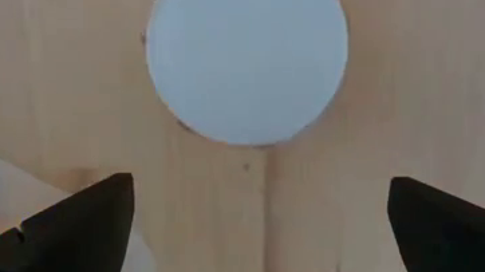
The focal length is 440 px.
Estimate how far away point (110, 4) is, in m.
0.162
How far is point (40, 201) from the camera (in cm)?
18.4
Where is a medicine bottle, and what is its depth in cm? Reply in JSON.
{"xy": [248, 43], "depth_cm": 9.7}
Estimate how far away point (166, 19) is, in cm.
9.7
